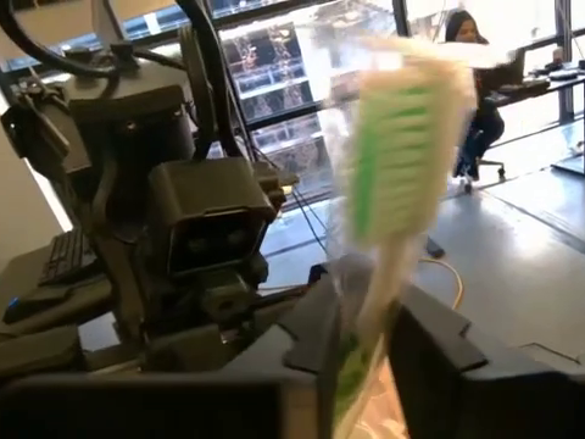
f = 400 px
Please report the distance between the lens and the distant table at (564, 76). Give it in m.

2.287

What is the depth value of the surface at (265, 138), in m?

3.701

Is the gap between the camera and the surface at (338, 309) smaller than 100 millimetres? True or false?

True

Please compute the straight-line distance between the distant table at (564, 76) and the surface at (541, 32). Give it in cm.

167.8

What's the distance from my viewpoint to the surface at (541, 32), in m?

3.530

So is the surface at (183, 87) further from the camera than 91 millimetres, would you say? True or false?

True

